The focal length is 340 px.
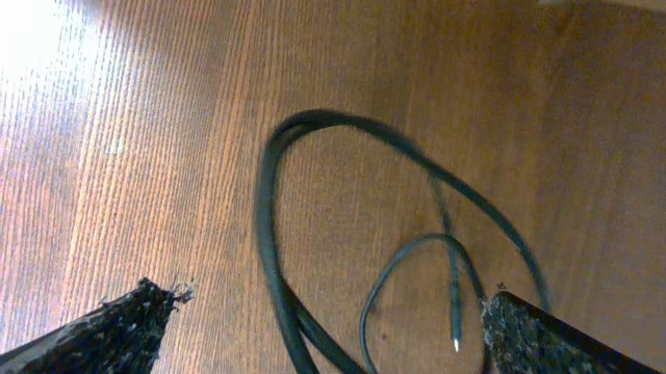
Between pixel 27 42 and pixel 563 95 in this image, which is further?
pixel 563 95

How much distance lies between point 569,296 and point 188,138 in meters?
0.285

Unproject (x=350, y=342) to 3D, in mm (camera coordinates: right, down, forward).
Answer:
(10, 100, 218)

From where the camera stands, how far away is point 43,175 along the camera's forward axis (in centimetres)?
19.4

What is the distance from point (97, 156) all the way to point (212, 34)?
101 millimetres

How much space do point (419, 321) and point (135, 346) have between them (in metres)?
0.187

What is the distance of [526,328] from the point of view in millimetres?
81

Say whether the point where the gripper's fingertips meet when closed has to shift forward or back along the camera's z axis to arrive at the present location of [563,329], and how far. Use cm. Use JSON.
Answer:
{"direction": "back", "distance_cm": 2.4}

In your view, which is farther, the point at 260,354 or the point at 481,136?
the point at 481,136

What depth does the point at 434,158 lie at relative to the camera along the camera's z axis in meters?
0.230

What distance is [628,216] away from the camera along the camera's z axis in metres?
0.253

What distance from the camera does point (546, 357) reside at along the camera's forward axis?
73 millimetres

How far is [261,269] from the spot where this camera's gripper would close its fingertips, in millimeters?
125

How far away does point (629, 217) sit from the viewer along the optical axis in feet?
0.829

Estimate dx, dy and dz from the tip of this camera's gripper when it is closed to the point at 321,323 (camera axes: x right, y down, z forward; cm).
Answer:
(-0.7, 5.3, 12.1)

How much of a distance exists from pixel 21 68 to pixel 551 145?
0.344 meters

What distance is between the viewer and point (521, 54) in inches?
9.52

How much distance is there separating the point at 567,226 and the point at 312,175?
0.623 feet

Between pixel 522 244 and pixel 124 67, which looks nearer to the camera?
pixel 124 67

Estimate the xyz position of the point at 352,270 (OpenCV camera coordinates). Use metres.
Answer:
(0.012, 0.054, 0.220)

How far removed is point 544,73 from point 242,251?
0.809 ft

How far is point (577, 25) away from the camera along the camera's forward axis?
0.249m

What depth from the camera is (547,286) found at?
0.241 meters

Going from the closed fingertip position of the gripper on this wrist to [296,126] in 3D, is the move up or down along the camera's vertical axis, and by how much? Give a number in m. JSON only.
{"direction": "up", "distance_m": 0.073}

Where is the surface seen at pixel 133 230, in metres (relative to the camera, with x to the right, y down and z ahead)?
(-0.120, 0.025, 0.201)
